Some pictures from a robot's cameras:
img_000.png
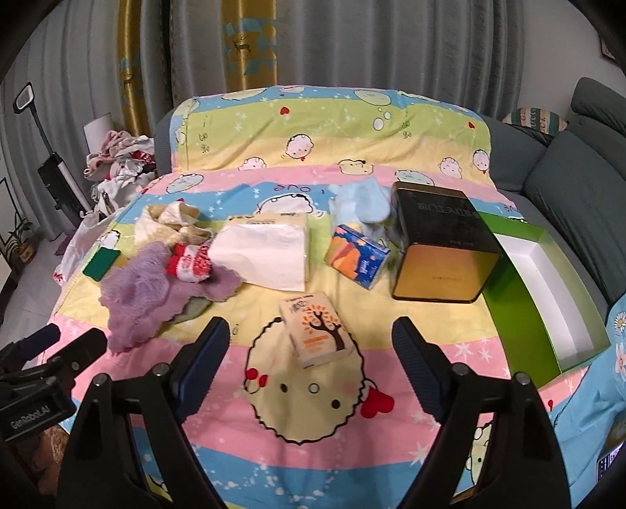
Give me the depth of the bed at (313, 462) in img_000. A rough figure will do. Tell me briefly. About 15 cm from the camera.
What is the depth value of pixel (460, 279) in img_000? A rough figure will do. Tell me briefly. 25 cm.
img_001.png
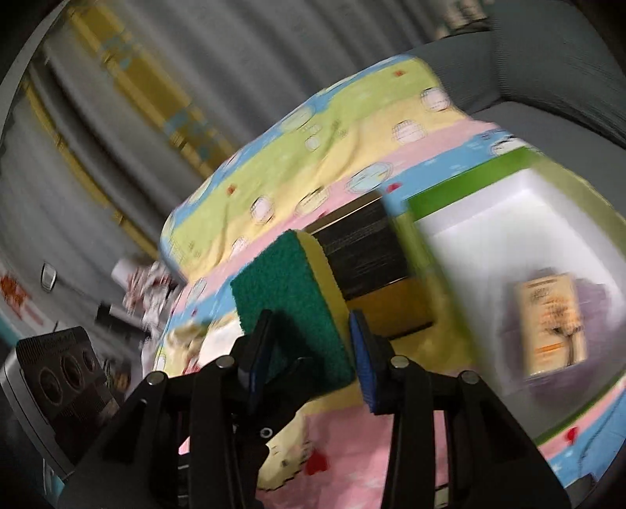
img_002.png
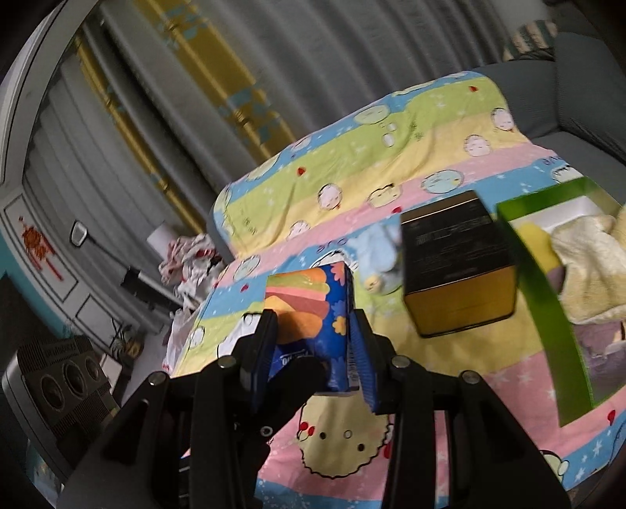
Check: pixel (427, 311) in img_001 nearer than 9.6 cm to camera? No
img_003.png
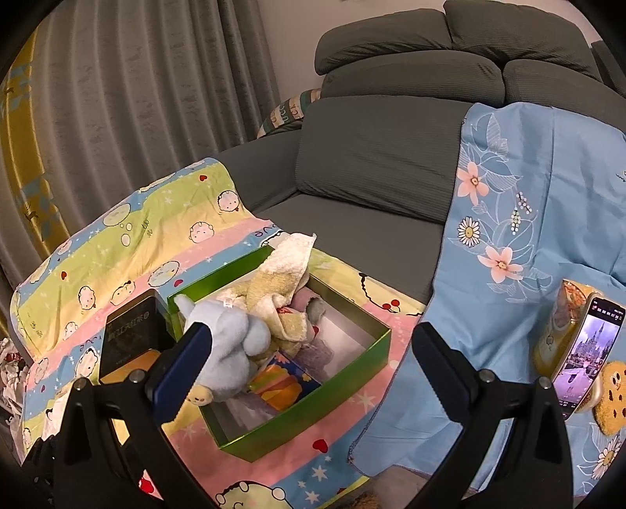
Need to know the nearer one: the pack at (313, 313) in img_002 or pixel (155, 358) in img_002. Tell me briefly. The pack at (313, 313) in img_002 is nearer.
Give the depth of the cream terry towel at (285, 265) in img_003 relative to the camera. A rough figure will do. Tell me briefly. It's 28 cm away.
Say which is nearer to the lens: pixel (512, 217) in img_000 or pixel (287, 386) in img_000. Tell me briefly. That would be pixel (287, 386) in img_000.
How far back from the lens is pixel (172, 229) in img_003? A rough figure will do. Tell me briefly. It's roughly 61 cm from the lens.
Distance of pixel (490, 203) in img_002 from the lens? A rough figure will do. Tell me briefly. Maybe 34 cm.
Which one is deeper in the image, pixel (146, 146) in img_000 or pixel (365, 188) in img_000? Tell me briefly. Looks like pixel (146, 146) in img_000.
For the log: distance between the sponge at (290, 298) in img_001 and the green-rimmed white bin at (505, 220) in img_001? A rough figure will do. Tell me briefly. Around 28 cm.
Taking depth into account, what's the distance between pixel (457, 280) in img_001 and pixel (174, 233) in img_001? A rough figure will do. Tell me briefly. About 79 cm, straight-line.
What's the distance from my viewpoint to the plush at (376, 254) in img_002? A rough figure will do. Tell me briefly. Looks like 31 cm.
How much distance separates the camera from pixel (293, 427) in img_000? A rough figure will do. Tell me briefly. The camera is 17 cm from pixel (293, 427) in img_000.
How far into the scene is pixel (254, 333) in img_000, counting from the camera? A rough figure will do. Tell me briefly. Somewhere near 25 cm.
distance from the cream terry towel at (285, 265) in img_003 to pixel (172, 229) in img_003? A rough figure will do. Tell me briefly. Approximately 51 cm.
